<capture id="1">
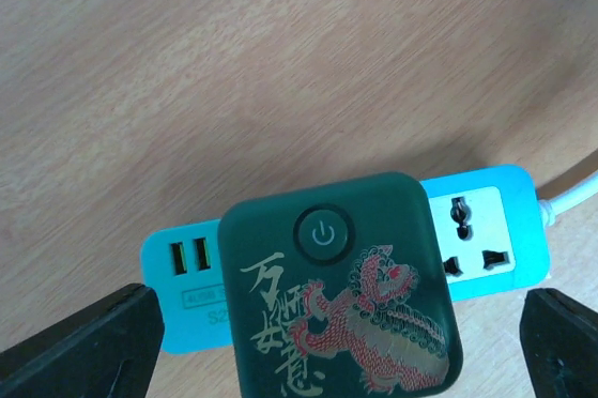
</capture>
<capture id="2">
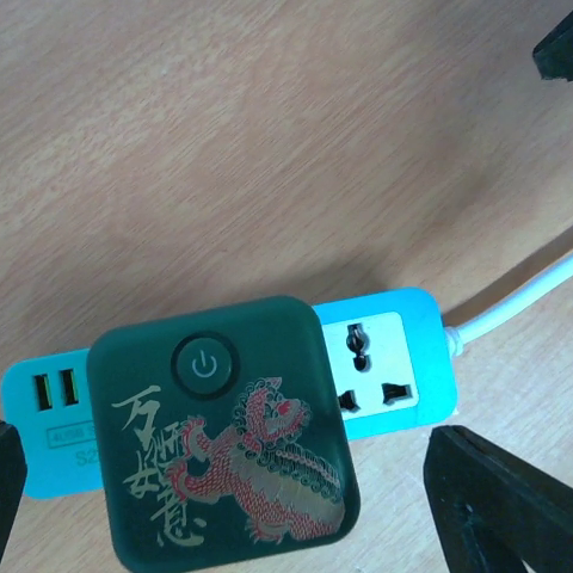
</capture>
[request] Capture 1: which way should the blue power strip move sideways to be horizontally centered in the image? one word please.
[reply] left
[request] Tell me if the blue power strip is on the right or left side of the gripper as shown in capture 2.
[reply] right
